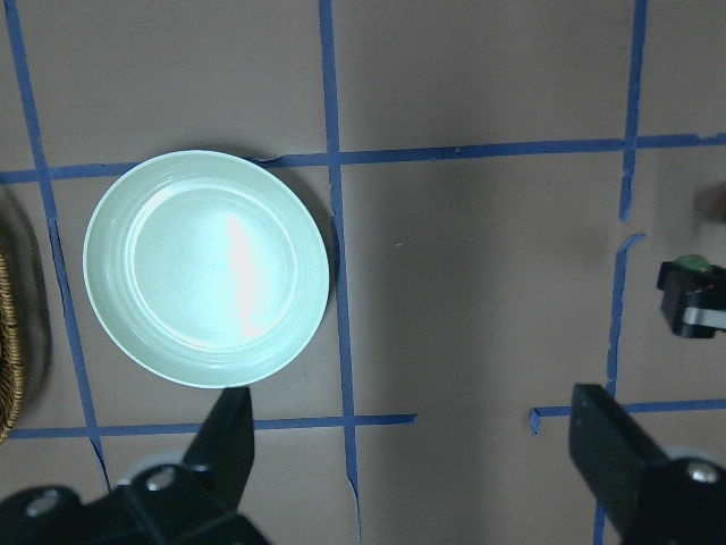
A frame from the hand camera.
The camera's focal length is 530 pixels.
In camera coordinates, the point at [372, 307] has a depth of 460 millimetres.
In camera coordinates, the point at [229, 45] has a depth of 407 millimetres.
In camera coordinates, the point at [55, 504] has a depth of 92 millimetres.
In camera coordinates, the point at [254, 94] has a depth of 416 millimetres.
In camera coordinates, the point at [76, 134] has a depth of 423 millimetres.
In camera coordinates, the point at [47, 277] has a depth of 453 millimetres.
